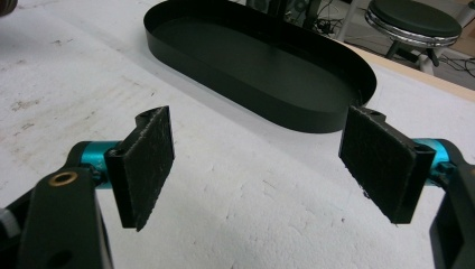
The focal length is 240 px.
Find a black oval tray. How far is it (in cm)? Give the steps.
Pixel: (283, 71)
Edge pixels: (145, 18), (361, 105)
Size in pixels = √((361 − 145)² + (105 − 18)²) = 233 px
Physical size ≈ 28.6 cm
Distance from the camera = focal length × physical size ÷ size in pixels = 240 × 28.6 ÷ 233 = 29.5 cm
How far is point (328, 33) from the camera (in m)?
1.855
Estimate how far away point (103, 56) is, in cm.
28.9
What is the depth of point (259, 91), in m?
0.231
